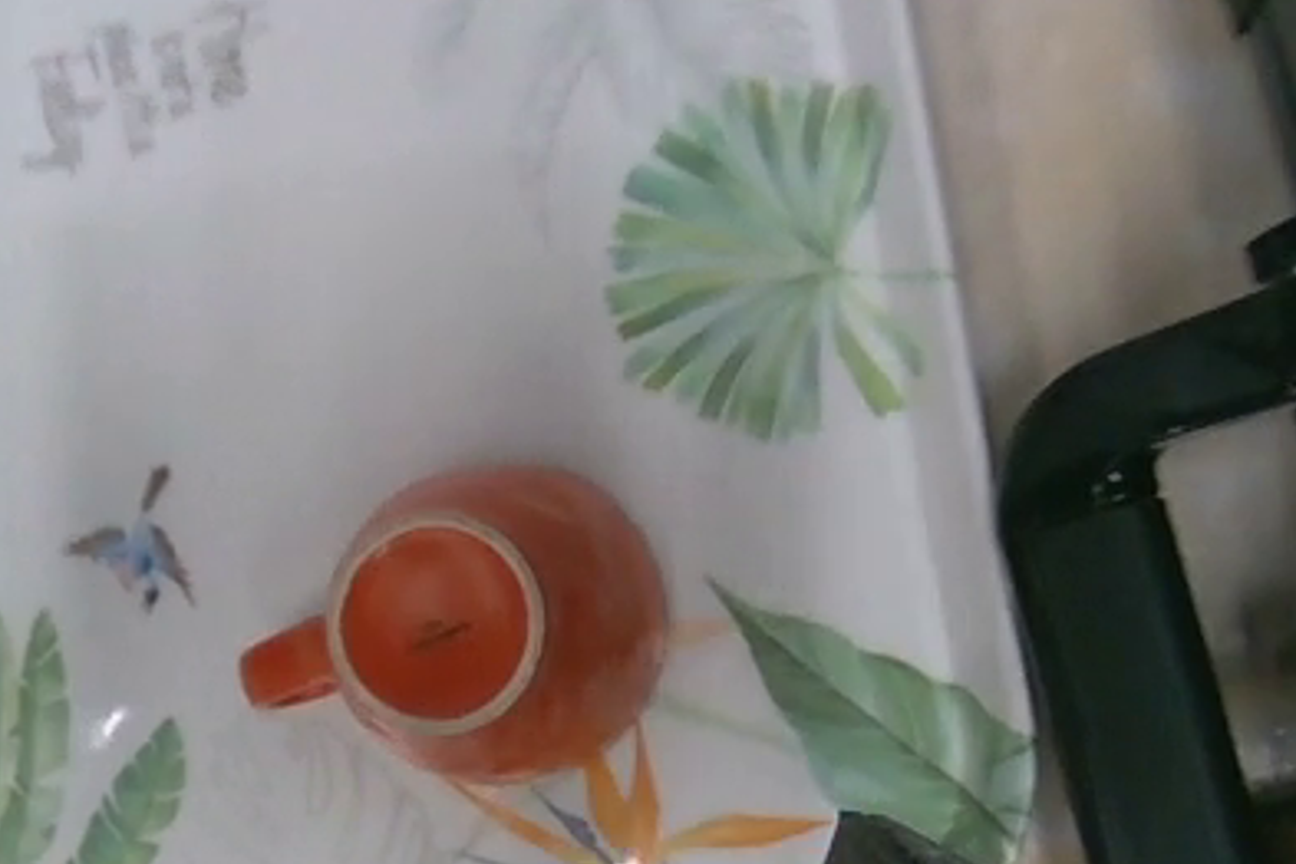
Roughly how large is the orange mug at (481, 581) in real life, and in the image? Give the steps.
True size: about 6.0 cm
Edge pixels: (415, 764), (524, 467)
Apparent size = sqrt((524 - 415)^2 + (764 - 467)^2) = 316 px
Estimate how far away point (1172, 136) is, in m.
0.26
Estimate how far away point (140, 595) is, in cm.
31.9
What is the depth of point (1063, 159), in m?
0.27
